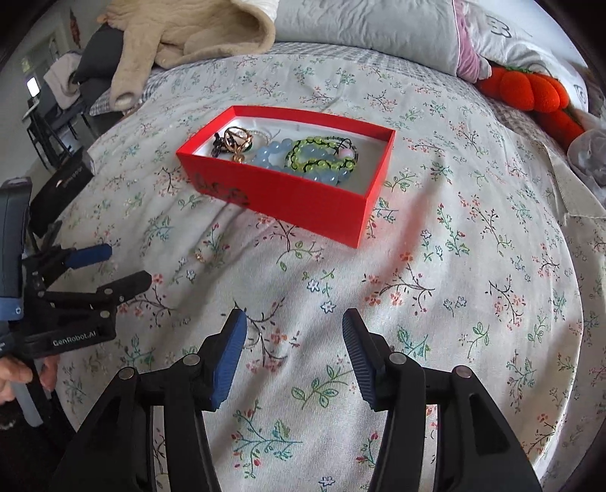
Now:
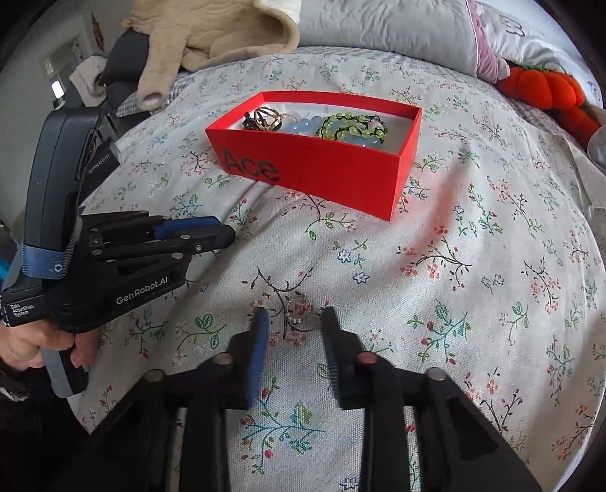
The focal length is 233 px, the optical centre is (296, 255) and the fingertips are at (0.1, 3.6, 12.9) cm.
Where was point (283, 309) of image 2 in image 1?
[260, 338]
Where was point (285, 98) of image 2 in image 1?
[256, 113]
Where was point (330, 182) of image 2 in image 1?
[299, 213]
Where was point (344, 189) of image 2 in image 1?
[312, 220]
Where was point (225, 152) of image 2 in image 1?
[196, 174]
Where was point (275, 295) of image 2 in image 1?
[253, 326]
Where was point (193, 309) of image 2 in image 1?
[178, 341]
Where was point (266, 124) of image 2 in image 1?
[237, 144]
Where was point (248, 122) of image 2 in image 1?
[218, 143]
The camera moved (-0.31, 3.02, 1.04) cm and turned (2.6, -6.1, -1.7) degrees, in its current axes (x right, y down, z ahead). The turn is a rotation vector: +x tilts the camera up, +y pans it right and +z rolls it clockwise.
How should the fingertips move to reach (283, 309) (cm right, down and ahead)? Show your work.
In image 1: (260, 338)
Lens distortion: too large to triangulate
Depth by eye ≈ 13.9 cm
Right of the camera = (x - centre x) × depth / focal length = (283 - 296) × 13.9 / 233 = -0.8 cm
Down from the camera = (y - centre y) × depth / focal length = (309 - 255) × 13.9 / 233 = 3.2 cm
Offset = (right, down, depth) - fingertips = (-0.8, 3.2, 13.9) - (0.1, 3.6, 12.9) = (-0.9, -0.4, 1.0) cm
Between the fingers? maybe
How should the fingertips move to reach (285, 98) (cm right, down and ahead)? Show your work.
In image 1: (256, 113)
Lens distortion: too large to triangulate
Depth by eye ≈ 21.8 cm
Right of the camera ≈ -1.2 cm
Down from the camera ≈ -17.6 cm
Offset = (right, down, depth) - fingertips = (-1.2, -17.6, 21.8) - (0.1, 3.6, 12.9) = (-1.3, -21.2, 8.9) cm
Between the fingers? no
